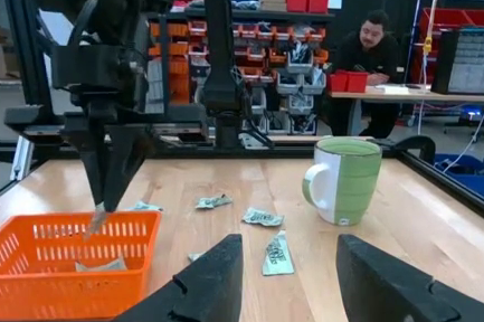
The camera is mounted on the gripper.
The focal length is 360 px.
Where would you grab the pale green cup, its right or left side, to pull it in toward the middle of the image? left
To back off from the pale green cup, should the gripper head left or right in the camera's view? left
